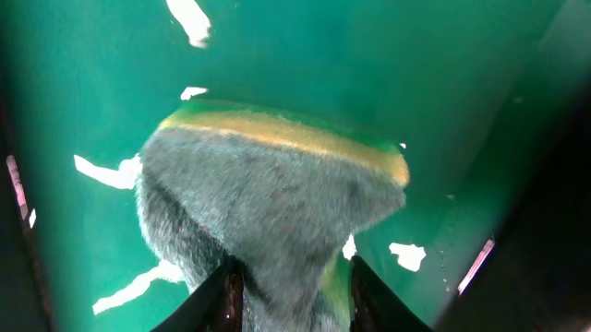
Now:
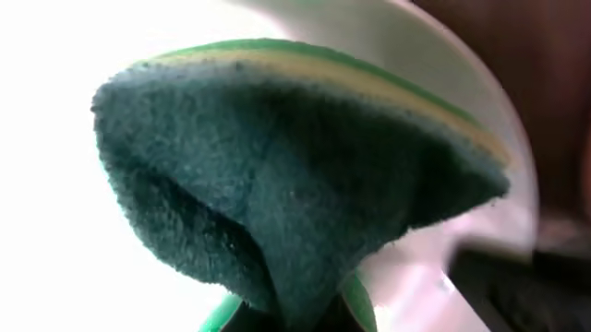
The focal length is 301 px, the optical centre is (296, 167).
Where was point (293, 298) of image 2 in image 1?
moved
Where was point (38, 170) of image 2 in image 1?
out of view
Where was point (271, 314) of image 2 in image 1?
on the gripper
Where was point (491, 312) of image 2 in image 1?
moved
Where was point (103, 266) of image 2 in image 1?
out of view
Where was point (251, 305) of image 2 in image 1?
on the gripper
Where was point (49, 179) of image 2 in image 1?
out of view
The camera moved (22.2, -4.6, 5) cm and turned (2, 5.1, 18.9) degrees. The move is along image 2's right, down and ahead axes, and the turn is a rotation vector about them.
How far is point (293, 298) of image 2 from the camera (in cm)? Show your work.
Same point in image 1: it moved, so can't triangulate
Estimated depth ≈ 6.6 cm
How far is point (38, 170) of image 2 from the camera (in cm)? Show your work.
Same point in image 1: out of view, so can't triangulate
Estimated depth ≈ 8.8 cm
